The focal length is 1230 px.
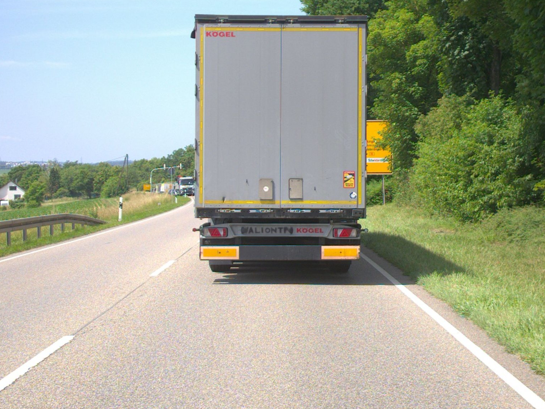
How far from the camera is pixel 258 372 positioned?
9931mm

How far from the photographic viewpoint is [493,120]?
37.7 meters

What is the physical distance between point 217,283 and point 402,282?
2.95 meters

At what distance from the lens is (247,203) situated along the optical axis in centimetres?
1747

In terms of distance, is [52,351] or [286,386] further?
[52,351]

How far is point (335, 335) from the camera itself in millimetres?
12368

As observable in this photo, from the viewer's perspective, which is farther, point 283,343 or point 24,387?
point 283,343

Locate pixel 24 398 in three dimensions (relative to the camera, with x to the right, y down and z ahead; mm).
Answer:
(-1797, 1392, 8877)

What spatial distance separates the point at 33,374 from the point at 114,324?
334cm

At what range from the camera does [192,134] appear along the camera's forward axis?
17570mm

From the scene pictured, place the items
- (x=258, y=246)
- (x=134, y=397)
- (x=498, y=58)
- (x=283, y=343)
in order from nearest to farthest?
1. (x=134, y=397)
2. (x=283, y=343)
3. (x=258, y=246)
4. (x=498, y=58)

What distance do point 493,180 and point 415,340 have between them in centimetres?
2428

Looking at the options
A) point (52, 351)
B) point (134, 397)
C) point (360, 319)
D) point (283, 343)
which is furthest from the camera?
point (360, 319)

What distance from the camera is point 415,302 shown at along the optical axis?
15886 millimetres

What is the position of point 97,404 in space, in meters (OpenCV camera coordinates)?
(-1.22, 1.38, 8.55)

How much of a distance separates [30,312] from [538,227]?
17541mm

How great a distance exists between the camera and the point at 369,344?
11.8m

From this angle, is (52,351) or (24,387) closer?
(24,387)

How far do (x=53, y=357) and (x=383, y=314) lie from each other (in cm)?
498

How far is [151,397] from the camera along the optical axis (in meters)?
8.81

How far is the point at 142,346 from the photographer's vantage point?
11.6m

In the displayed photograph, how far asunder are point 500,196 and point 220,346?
79.4 ft

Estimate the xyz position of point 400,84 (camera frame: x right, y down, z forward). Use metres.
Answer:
(6.28, -5.82, 59.93)
